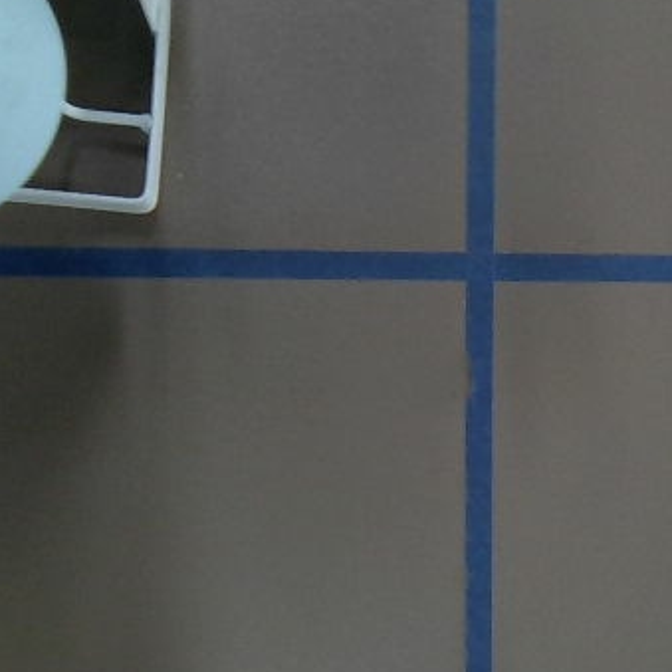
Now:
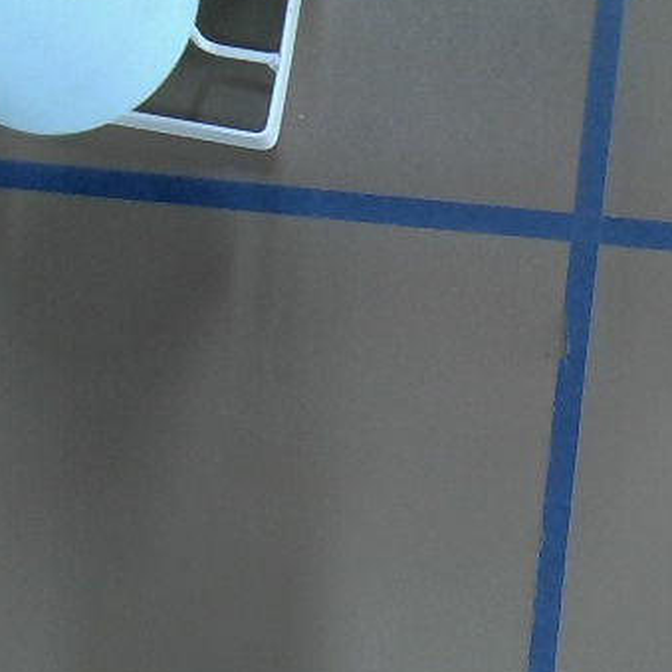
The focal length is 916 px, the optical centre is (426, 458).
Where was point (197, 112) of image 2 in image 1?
[68, 179]
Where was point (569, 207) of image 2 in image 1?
[461, 247]
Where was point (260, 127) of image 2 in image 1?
[138, 192]
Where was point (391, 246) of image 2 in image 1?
[286, 301]
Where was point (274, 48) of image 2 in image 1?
[145, 110]
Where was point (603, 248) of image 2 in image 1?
[498, 285]
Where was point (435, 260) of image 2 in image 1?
[332, 311]
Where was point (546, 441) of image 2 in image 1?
[461, 481]
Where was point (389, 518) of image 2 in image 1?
[312, 575]
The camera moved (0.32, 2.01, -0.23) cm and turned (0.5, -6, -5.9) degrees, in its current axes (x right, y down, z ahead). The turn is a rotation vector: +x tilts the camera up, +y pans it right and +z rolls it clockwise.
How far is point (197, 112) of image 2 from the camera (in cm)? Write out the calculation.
In image 1: (68, 179)
Lens distortion: small
Without the rotation = (68, 179) rotated by (-0.5, 6, 5.9) degrees = (204, 167)
Disparity in y = 167 - 112 = 55 px
Pixels from centre = 167 - 458 = -291 px
Depth = (focal length * move down - pixels from centre * move ahead) / disparity = (916 * 2.01 - (-291) * (-0.23)) / 55 = (1841.16 - 66.93) / 55 = 1774.23 / 55 = 32.3 cm
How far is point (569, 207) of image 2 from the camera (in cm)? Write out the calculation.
In image 1: (461, 247)
Lens distortion: small
Without the rotation = (461, 247) rotated by (-0.5, 6, 5.9) degrees = (579, 263)
Disparity in y = 263 - 207 = 56 px
Pixels from centre = 263 - 458 = -195 px
Depth = (focal length * move down - pixels from centre * move ahead) / disparity = (916 * 2.01 - (-195) * (-0.23)) / 56 = (1841.16 - 44.85) / 56 = 1796.31 / 56 = 32.1 cm
